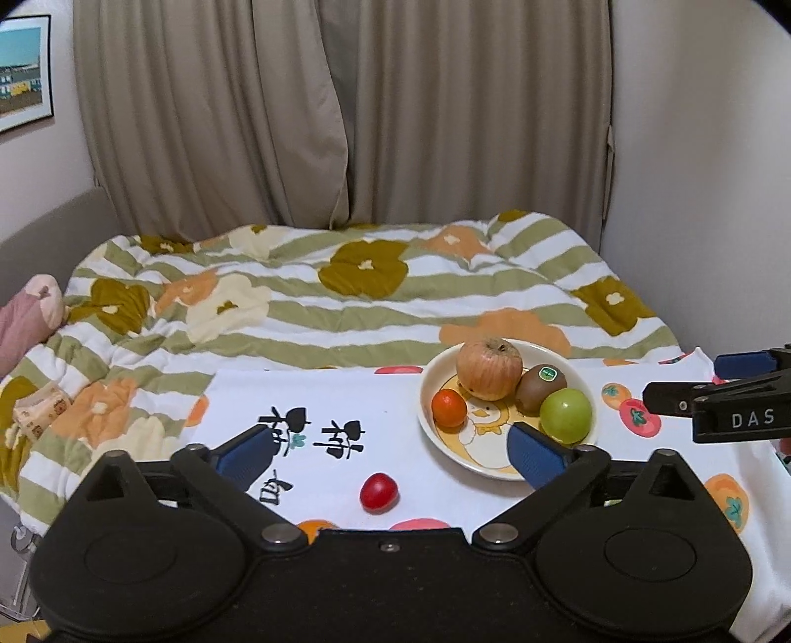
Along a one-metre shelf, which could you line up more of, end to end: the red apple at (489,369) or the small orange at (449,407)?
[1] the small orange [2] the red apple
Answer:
1
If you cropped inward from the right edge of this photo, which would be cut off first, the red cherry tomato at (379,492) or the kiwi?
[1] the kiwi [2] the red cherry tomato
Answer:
1
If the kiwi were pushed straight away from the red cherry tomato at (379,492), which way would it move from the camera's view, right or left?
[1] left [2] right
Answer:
2
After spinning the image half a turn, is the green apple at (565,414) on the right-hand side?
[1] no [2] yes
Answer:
1
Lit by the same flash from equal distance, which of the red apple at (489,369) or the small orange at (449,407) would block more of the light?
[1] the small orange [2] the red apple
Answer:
2
